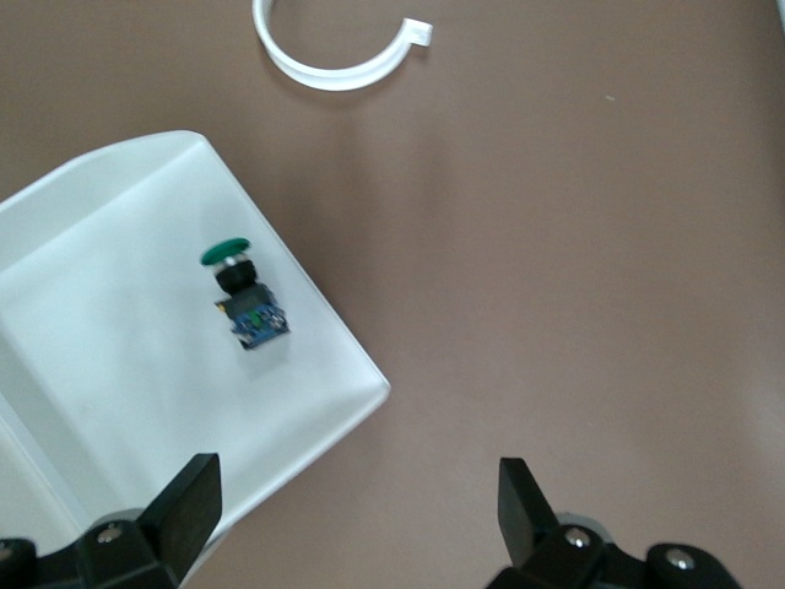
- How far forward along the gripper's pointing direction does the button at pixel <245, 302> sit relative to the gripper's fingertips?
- 18.2 centimeters
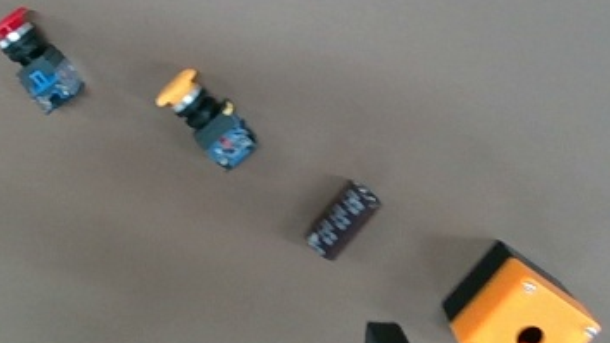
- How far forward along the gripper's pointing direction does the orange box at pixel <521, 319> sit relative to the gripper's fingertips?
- 31.7 centimeters
